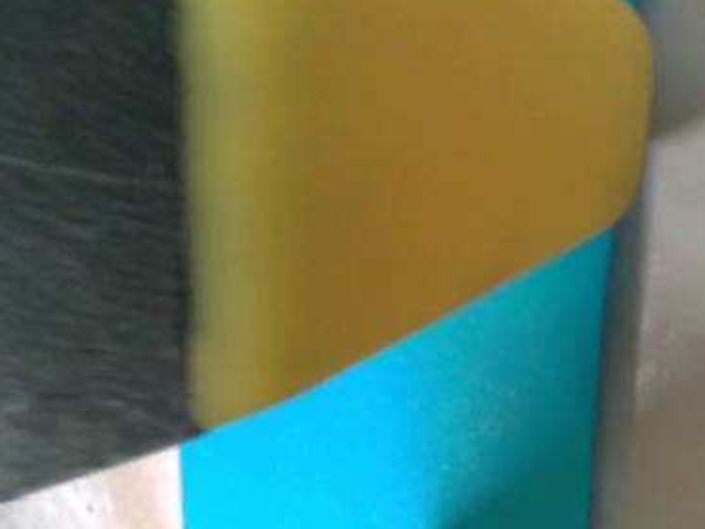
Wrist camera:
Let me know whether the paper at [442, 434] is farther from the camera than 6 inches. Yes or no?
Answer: no
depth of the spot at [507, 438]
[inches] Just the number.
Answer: 3.2
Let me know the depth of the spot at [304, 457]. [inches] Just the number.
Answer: 4.2
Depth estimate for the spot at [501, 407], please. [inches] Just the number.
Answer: 3.2
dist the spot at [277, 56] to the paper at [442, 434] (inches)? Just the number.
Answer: 2.3
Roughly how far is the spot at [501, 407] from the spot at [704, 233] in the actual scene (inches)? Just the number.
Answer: 1.1
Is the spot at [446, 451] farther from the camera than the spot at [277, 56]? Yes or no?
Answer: yes
